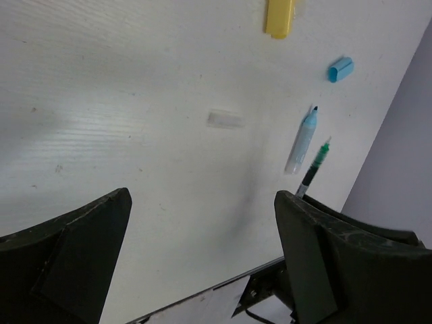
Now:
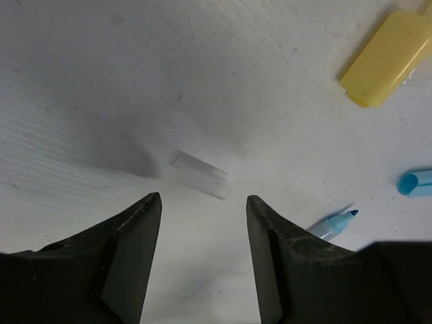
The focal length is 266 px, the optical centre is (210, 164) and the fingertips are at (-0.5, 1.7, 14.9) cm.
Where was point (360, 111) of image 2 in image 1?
[283, 42]
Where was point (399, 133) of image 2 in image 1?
[309, 47]
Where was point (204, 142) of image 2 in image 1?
[220, 98]
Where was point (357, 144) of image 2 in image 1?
[292, 63]
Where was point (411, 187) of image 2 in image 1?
[335, 75]
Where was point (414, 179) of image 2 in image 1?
[335, 70]
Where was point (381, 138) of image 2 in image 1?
[302, 53]
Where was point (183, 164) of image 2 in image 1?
[215, 117]
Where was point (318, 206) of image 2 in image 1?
[294, 115]
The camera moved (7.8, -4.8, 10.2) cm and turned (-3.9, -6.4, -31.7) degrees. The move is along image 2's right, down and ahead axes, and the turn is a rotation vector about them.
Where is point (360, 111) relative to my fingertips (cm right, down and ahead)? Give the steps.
In image 1: (283, 42)
Lens distortion: small, but the point shifts too little to triangulate reliably
Depth ≈ 16.4 cm
Right of the camera = (x - centre x) · depth / focal length = (360 - 210) · 16.4 / 266 = 9.2 cm
Down from the camera = (y - centre y) · depth / focal length = (111 - 164) · 16.4 / 266 = -3.3 cm
Offset = (right, down, depth) - fingertips = (9.2, -3.3, 16.4) - (-0.5, 1.7, 14.9) = (9.7, -5.0, 1.5) cm
Would the fingertips close on that exact spot? no
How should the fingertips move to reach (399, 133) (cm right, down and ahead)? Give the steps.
In image 1: (309, 47)
Lens distortion: small, but the point shifts too little to triangulate reliably
Depth ≈ 19.1 cm
Right of the camera = (x - centre x) · depth / focal length = (399 - 210) · 19.1 / 266 = 13.6 cm
Down from the camera = (y - centre y) · depth / focal length = (133 - 164) · 19.1 / 266 = -2.2 cm
Offset = (right, down, depth) - fingertips = (13.6, -2.2, 19.1) - (-0.5, 1.7, 14.9) = (14.1, -3.9, 4.2) cm
Would the fingertips close on that exact spot? no
